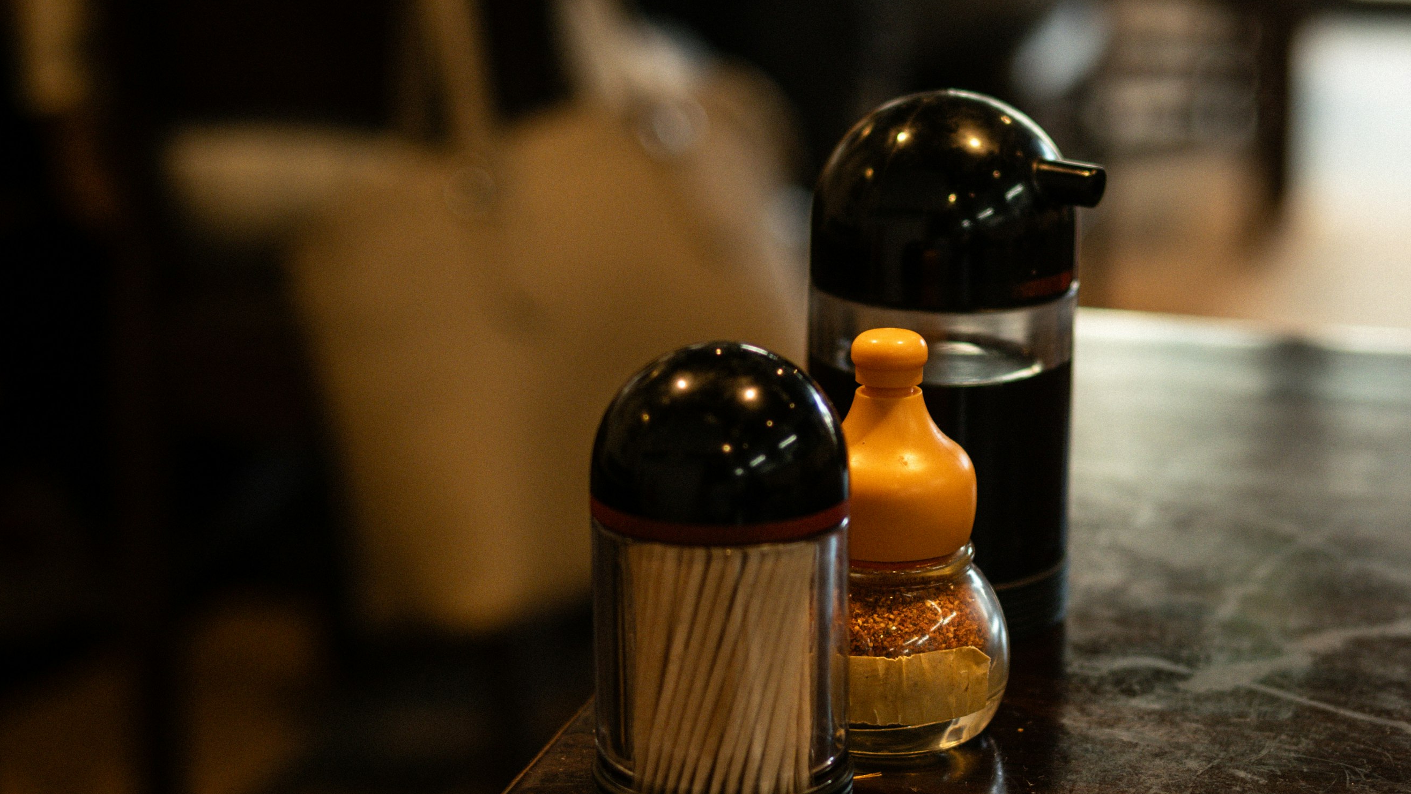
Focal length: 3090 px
Operator: I'd like the distance from the camera to the yellow plastic cap.
[1] 58.6 centimetres
[2] 128.3 centimetres
Robot: [1] 58.6 centimetres
Operator: Check: the condiment container seen at 977,305 nearer than 80 centimetres to camera?
[1] No
[2] Yes
Robot: [2] Yes
Operator: Does the bundle of toothpicks sit beyond the 24 centimetres mark from the camera?
[1] Yes
[2] No
Robot: [1] Yes
Operator: How far is the clear glass container seen at 993,427 from where the picture was taken?
[1] 63.4 centimetres
[2] 31.0 centimetres
[3] 44.3 centimetres
[4] 21.6 centimetres
Robot: [1] 63.4 centimetres
Operator: Need depth of the black dome lid seen at 948,207 from the camera.
[1] 61.4 centimetres
[2] 217.5 centimetres
[3] 115.6 centimetres
[4] 409.3 centimetres
Robot: [1] 61.4 centimetres
